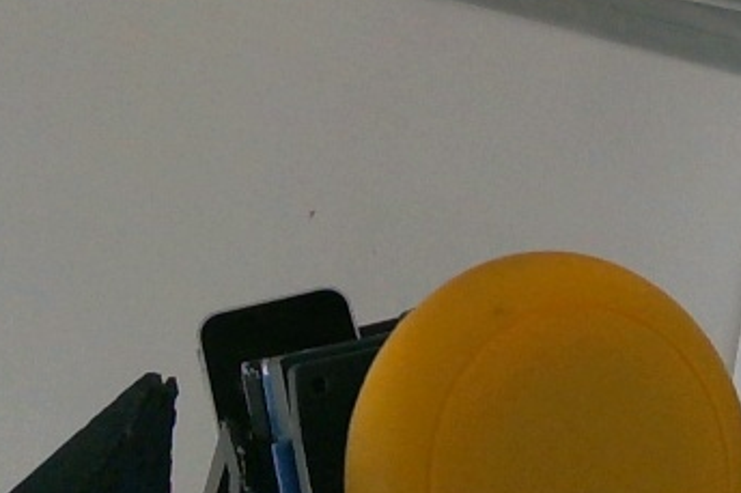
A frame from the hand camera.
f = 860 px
Query: How far from the tips of my gripper is the yellow cap, in m?
Result: 0.029 meters.
